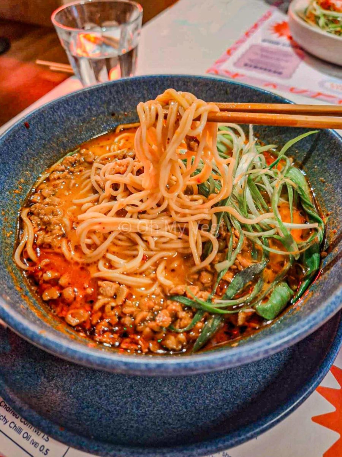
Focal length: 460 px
how far away is the noodles lifted by chopsticks seen at (157, 193) from the camera in this shot
Answer in cm. I'd say 26.3 centimetres.
Depth estimate for the pair of chopsticks seen at (56, 66), please. Answer in cm. About 46.2 centimetres.
Distance between the spot at pixel (274, 295) and the noodles lifted by chopsticks seen at (157, 193) please
Answer in cm. Close to 8.5 centimetres.
Next, the distance between the spot at pixel (22, 201) and the pair of chopsticks seen at (56, 66). Answer in cm. About 23.2 centimetres.
Camera-to-spot at pixel (157, 123) range in cm? About 24.2 centimetres.
Give the depth of the spot at pixel (274, 295) relative to the camera. Answer in cm. 23.6 centimetres from the camera.
What is the true 3D distance from the spot at pixel (65, 272) to the spot at pixel (157, 123) in cm? 9.5 centimetres
